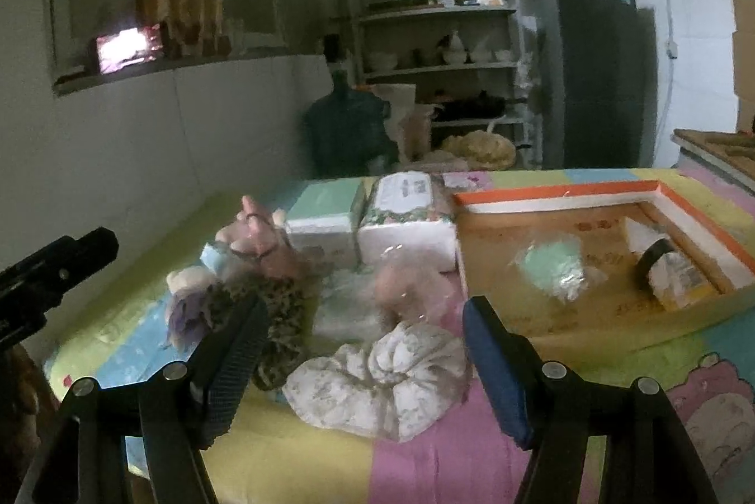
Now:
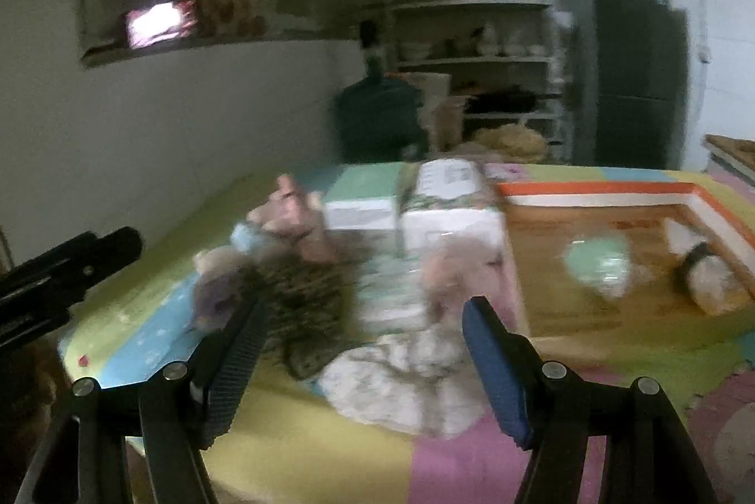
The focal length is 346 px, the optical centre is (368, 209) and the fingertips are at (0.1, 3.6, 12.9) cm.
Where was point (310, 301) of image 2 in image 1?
[274, 315]
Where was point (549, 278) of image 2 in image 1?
[505, 283]
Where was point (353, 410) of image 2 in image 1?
[314, 416]
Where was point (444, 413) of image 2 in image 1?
[400, 416]
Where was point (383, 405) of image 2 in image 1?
[341, 411]
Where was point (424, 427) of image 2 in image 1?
[381, 429]
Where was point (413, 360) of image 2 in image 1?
[369, 368]
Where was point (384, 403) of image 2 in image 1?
[342, 408]
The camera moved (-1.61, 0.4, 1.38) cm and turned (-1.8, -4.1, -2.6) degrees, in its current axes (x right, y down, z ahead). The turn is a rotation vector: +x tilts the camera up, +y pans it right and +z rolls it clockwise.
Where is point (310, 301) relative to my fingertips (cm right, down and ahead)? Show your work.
Match in image 1: (274, 315)
Lens distortion: too large to triangulate
Depth by eye ≈ 25.3 cm
Right of the camera ≈ -4.4 cm
Down from the camera ≈ 7.0 cm
From the fingertips = (right, down, depth) − fingertips = (-4.4, 7.0, 25.3) − (0.1, 3.6, 12.9) = (-4.5, 3.4, 12.4) cm
Between the fingers? no
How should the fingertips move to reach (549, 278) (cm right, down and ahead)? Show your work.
Match in image 1: (505, 283)
Lens distortion: too large to triangulate
Depth by eye ≈ 25.8 cm
Right of the camera ≈ 15.2 cm
Down from the camera ≈ 5.8 cm
From the fingertips = (right, down, depth) − fingertips = (15.2, 5.8, 25.8) − (0.1, 3.6, 12.9) = (15.1, 2.2, 12.9) cm
Between the fingers? no
